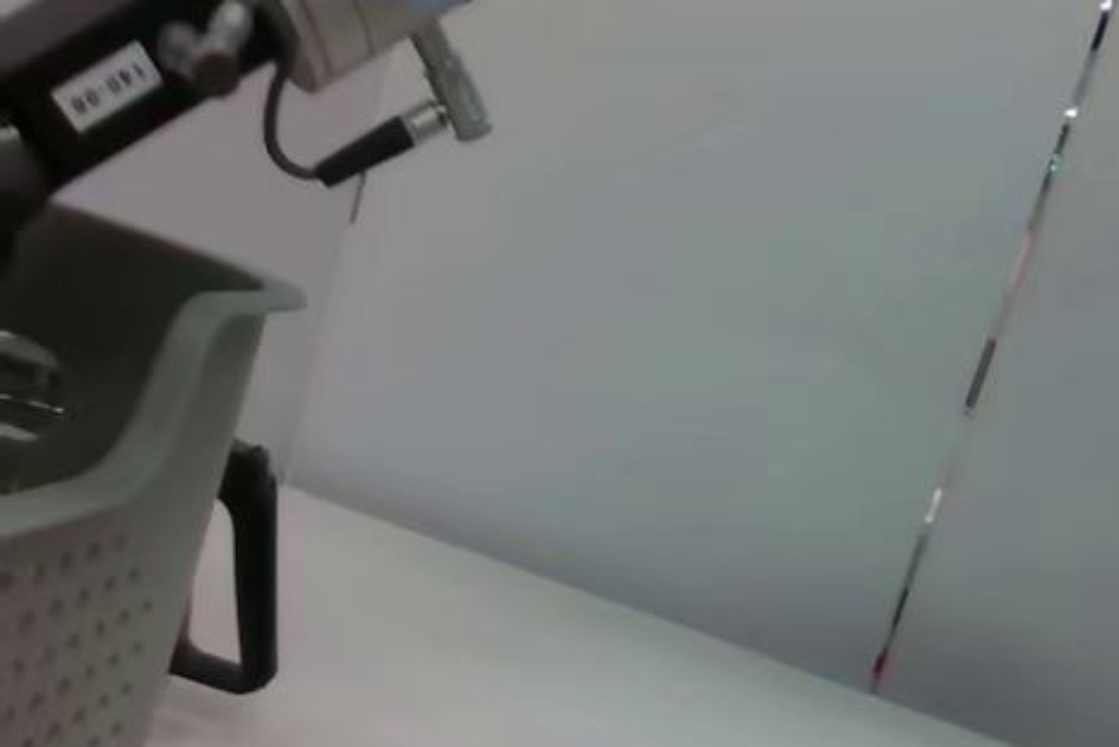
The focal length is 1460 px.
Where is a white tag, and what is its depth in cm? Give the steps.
Position in the image: (114, 90)
Opposite edges: (65, 115), (150, 60)
Size in pixels = √((150 - 65)² + (115 - 60)²) = 101 px
Real size ≈ 2.5 cm
Depth = focal length · real size / size in pixels = 1460 · 2.5 / 101 = 36.1 cm
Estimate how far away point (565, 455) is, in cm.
89.0
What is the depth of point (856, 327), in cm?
86.8
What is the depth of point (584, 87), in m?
0.85
